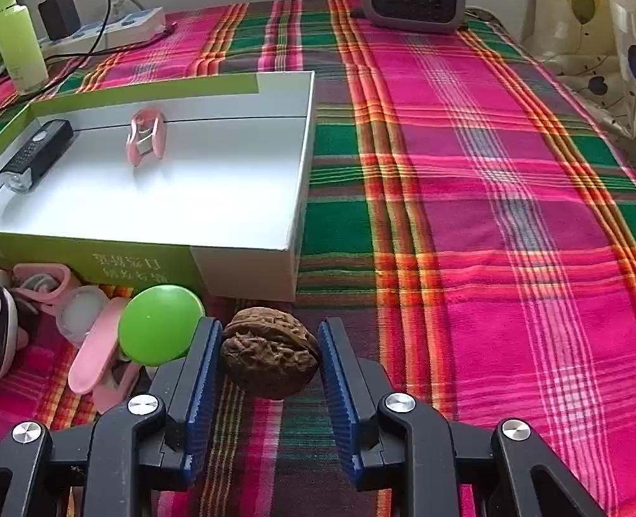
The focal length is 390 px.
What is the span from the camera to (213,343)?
0.341ft

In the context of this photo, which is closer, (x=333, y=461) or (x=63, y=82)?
(x=333, y=461)

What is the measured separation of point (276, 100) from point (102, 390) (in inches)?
7.98

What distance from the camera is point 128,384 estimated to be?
136 mm

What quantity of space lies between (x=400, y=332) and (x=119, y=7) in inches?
21.57

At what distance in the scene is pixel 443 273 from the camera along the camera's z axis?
174mm

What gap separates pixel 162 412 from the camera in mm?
74

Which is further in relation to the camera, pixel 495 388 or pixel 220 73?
pixel 220 73

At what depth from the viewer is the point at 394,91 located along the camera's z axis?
277 millimetres

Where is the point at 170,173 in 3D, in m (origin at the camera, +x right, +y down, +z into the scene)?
(-0.089, -0.052, 0.222)

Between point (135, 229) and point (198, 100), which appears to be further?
point (198, 100)

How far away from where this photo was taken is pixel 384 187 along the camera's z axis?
0.209 metres

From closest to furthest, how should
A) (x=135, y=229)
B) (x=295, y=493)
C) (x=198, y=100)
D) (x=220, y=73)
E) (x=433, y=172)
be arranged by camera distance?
1. (x=295, y=493)
2. (x=135, y=229)
3. (x=433, y=172)
4. (x=198, y=100)
5. (x=220, y=73)

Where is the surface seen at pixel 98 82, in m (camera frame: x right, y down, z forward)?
(-0.221, -0.179, 0.324)

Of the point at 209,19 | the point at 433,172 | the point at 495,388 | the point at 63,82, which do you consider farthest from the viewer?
the point at 209,19

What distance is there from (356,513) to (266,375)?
0.205 feet

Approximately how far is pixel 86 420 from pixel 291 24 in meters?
0.435

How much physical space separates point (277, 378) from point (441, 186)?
0.149 metres

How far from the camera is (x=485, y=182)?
20.9cm

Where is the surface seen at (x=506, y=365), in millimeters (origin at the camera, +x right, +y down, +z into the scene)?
(79, 44, 145)

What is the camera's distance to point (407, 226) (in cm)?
19.2

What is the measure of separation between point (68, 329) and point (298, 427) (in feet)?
0.338

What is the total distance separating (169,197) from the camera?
0.685 feet
